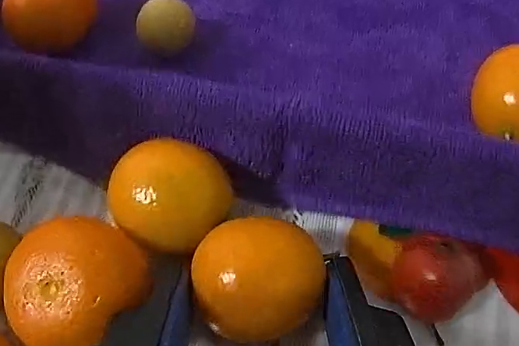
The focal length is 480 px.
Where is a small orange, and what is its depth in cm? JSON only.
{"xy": [258, 278], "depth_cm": 10.4}
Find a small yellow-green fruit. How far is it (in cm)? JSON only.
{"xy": [164, 23], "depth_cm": 17.7}
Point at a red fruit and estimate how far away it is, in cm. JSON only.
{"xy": [432, 277], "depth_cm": 12.1}
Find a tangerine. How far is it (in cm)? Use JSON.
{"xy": [50, 5], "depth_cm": 17.9}
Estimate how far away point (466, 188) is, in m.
0.12
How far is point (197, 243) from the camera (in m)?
0.12
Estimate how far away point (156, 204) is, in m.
0.12
